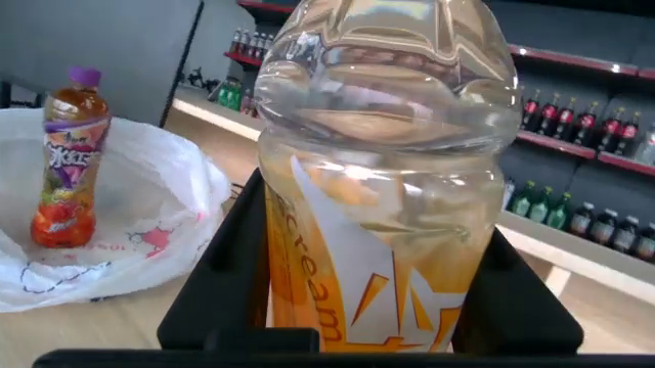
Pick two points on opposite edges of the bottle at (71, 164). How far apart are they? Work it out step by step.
Physical size: about 22.0 cm
Edges: (62, 248), (82, 68)
Apparent size = sqrt((82 - 62)^2 + (248 - 68)^2) = 181 px
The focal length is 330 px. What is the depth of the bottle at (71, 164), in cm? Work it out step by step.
Depth = focal length * physical size / apparent size = 330 * 22.0 / 181 = 40.1 cm
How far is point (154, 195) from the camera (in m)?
0.54
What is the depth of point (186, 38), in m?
0.66
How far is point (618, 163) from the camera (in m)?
1.39
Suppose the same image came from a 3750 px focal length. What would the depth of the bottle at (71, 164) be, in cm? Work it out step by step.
Depth = focal length * physical size / apparent size = 3750 * 22.0 / 181 = 455.8 cm
